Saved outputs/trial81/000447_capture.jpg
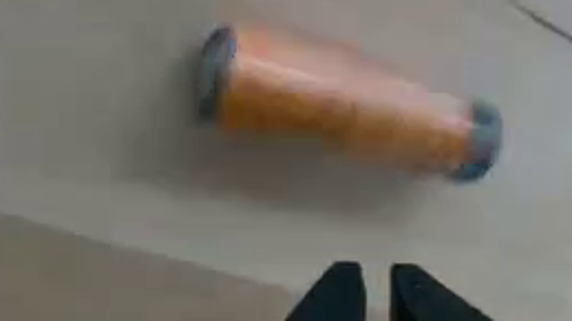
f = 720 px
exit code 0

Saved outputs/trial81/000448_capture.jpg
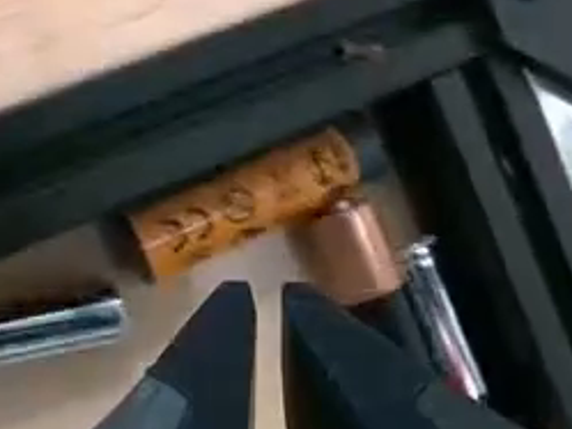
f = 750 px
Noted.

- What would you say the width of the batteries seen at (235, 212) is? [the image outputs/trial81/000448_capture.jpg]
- 12 millimeters
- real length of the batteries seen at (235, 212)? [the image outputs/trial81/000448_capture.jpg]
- 43 millimeters
